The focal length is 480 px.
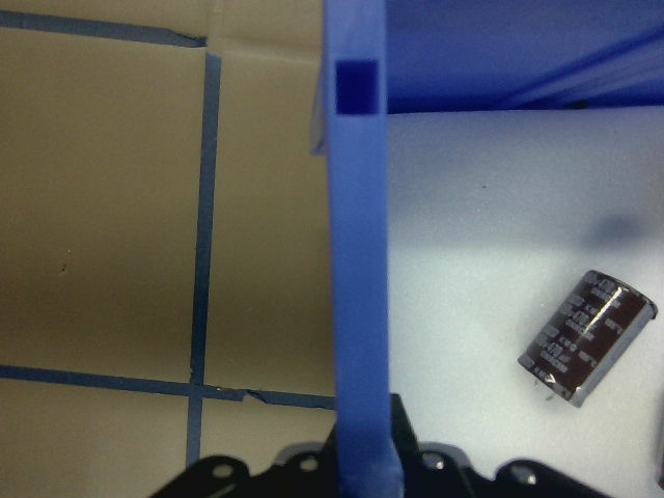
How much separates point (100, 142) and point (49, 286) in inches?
4.22

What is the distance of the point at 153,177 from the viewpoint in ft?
1.059

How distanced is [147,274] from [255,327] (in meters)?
0.083

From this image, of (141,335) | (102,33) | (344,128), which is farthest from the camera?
(141,335)

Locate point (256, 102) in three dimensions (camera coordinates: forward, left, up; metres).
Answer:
(0.316, 0.052, 0.096)

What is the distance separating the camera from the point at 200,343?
34.1cm

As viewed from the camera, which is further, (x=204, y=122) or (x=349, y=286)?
(x=204, y=122)

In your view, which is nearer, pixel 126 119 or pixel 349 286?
pixel 349 286

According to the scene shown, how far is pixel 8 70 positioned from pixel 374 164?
0.329m

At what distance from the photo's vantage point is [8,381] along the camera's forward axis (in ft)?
1.129

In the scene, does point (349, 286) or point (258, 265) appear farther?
point (258, 265)

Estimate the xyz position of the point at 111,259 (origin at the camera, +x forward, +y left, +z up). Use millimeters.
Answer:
(331, 155, -8)

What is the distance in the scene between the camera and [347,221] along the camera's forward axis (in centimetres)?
9.0

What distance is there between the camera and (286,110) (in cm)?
31.7

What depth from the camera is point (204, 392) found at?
0.347 metres

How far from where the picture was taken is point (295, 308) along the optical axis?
338mm

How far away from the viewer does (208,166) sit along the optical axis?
1.057ft

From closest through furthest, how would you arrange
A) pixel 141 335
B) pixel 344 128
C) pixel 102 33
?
pixel 344 128
pixel 102 33
pixel 141 335

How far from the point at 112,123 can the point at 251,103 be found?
0.093 m

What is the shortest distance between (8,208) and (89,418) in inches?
6.28

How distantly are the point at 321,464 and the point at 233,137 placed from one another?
0.250 m

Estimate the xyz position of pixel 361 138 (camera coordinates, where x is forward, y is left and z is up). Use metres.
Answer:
(0.088, -0.005, 0.020)

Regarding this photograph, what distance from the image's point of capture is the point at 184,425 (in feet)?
1.151
